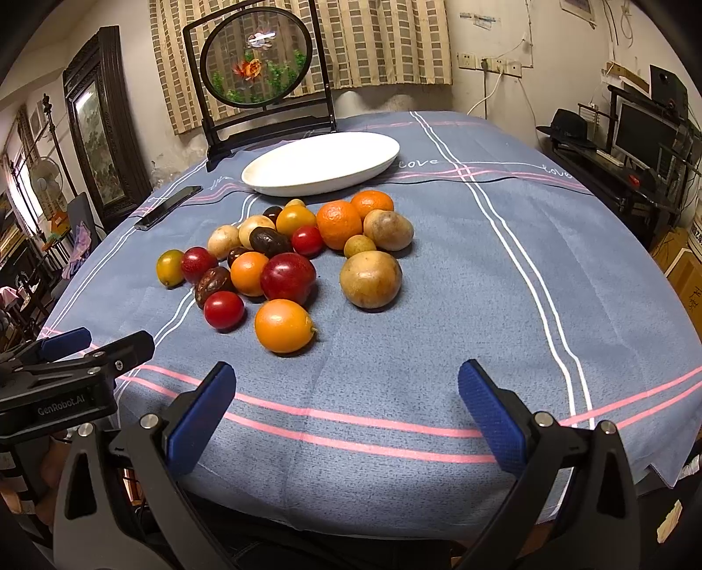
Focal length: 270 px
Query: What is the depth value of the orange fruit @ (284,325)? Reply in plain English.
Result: Roughly 16.2 cm from the viewpoint.
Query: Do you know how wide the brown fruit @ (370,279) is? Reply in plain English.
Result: Approximately 4.4 cm.
